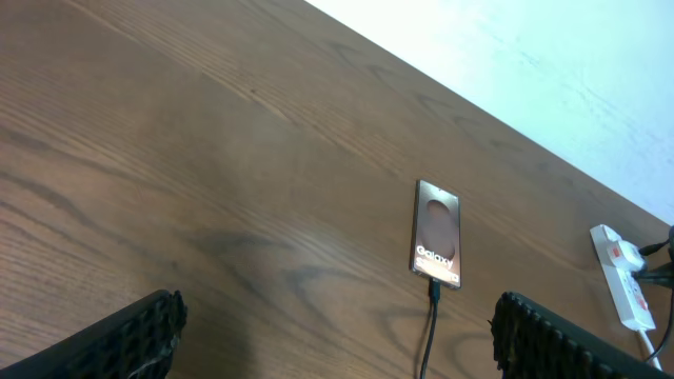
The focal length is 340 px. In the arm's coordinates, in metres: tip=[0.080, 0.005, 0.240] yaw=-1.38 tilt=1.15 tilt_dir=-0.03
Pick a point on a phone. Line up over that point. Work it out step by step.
Phone: pixel (436, 231)
Spot straight below the gripper: below the image
Gap right in the image ≈ 0.275 m
Gap up in the image ≈ 0.220 m
Image right, in the arm's axes = (cos(yaw), sin(yaw)) = (cos(-1.38), sin(-1.38)) = (0.190, -0.982)
Image up, in the arm's axes = (-sin(yaw), cos(yaw)) = (0.982, 0.190)
Move = gap right · image right + gap up · image up = 0.275 · (0.190, -0.982) + 0.220 · (0.982, 0.190) = (0.268, -0.228) m
Goal = tip + move = (0.080, 0.005) + (0.268, -0.228) = (0.348, -0.223) m
Length of the move = √(0.268² + (-0.228)²) = 0.352 m
Lined up already (within 0.02 m)? 0.352 ≥ 0.02, so no
